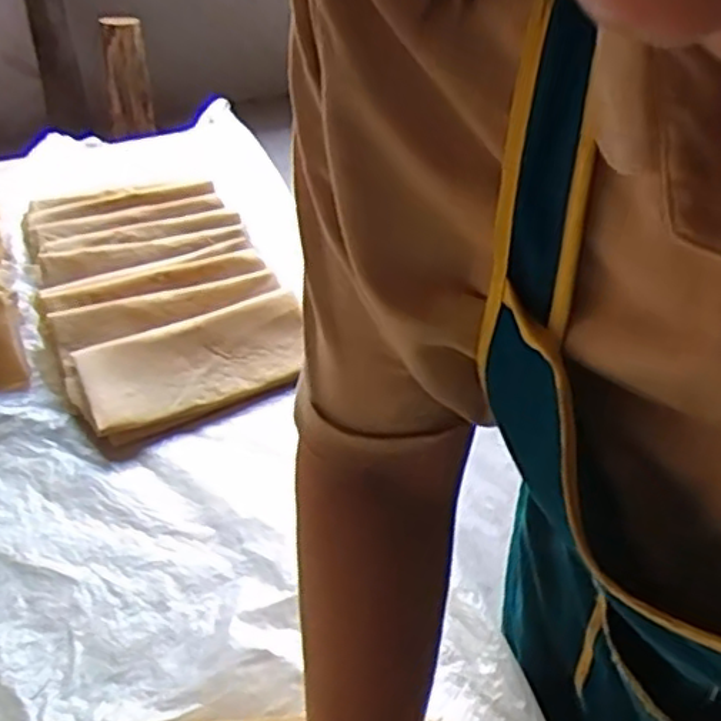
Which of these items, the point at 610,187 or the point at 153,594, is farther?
the point at 153,594

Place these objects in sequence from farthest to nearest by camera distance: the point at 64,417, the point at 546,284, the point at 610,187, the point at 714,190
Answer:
1. the point at 64,417
2. the point at 546,284
3. the point at 610,187
4. the point at 714,190

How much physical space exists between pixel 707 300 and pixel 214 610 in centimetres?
52.6

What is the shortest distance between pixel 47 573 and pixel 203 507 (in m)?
0.146

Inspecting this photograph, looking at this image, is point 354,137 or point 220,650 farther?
point 220,650

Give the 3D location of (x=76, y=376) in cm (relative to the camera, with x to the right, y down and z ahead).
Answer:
(-30.3, 1.7, 85.1)

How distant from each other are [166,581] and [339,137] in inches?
19.83

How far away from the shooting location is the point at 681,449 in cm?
24.5

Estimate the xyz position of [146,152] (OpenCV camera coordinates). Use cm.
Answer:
(-37.1, -35.9, 141.2)

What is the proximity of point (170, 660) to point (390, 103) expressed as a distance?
493mm

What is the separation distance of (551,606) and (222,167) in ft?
3.284

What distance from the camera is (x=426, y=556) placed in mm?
406

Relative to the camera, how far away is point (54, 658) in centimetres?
61.6

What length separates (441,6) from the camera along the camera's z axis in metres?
0.235

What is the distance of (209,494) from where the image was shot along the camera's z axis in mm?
768

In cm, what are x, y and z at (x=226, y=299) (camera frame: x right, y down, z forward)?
(-15.8, -7.1, 94.8)

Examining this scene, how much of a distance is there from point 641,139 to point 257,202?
995 millimetres

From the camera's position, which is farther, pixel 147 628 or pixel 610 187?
pixel 147 628

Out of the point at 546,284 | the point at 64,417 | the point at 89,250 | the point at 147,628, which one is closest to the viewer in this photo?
the point at 546,284

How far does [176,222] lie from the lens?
109.9cm

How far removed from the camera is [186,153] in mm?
1403

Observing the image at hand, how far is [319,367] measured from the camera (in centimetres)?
36.6

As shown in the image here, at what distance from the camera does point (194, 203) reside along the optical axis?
3.720 feet
